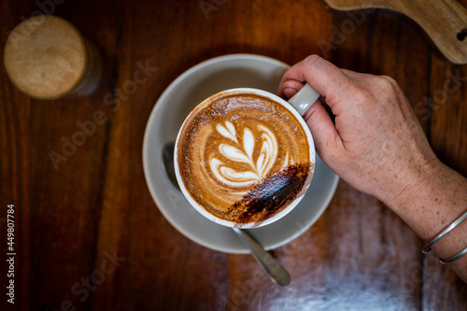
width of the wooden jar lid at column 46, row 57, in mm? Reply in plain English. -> Probably around 65 mm.
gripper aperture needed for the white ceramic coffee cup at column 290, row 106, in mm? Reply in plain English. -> 93 mm or so.
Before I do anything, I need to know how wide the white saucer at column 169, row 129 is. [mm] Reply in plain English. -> About 150 mm, judging by the image.
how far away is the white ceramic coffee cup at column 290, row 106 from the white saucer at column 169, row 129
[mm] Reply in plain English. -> Just about 103 mm.
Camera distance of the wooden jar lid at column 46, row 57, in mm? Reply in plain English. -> Roughly 369 mm.
